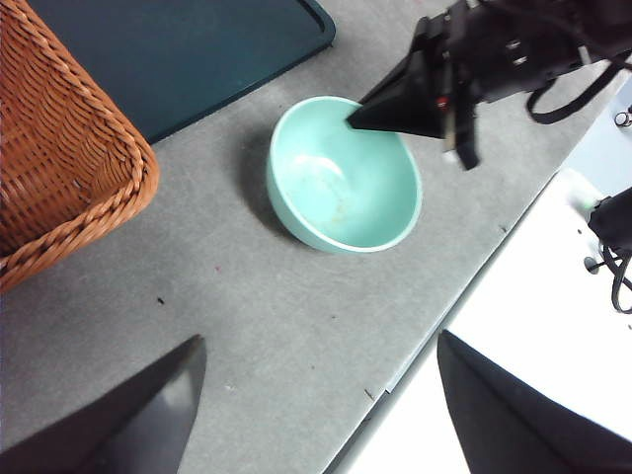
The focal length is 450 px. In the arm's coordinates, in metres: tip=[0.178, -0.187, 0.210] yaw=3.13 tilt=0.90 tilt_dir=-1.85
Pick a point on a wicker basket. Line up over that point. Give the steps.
Wicker basket: pixel (80, 170)
Going straight down, the gripper lands at: (230, 422)
Gap right in the image ≈ -0.115 m
Gap up in the image ≈ 0.147 m
Image right, in the arm's axes = (cos(yaw), sin(yaw)) = (cos(3.13), sin(3.13)) = (-1.000, 0.012)
Image up, in the arm's axes = (-sin(yaw), cos(yaw)) = (-0.012, -1.000)
Move = gap right × image right + gap up × image up = -0.115 × (-1.000, 0.012) + 0.147 × (-0.012, -1.000) = (0.113, -0.148) m
New position = tip + move = (0.178, -0.187) + (0.113, -0.148) = (0.291, -0.335) m
Length of the move = √(0.113² + (-0.148)²) = 0.186 m
Lined up before the move (within 0.02 m)? 0.186 ≥ 0.02, so no
